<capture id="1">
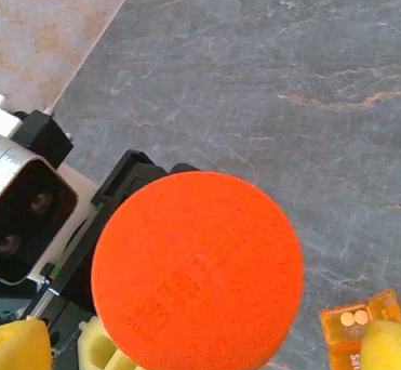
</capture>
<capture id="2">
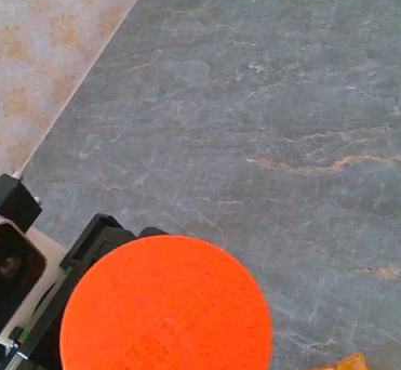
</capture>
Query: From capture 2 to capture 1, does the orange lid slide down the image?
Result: no
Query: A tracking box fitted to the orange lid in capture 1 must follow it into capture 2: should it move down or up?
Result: down
